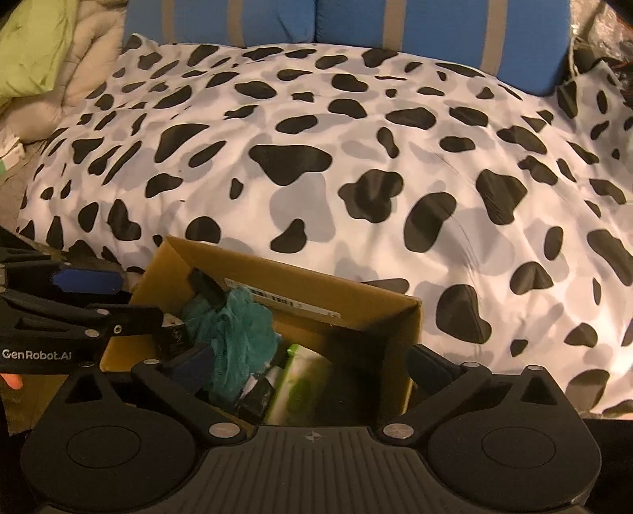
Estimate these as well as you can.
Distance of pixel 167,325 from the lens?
24.5 centimetres

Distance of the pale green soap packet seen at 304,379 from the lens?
30.5 centimetres

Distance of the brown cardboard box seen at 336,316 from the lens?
28.3 centimetres

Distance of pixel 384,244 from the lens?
28.4 centimetres

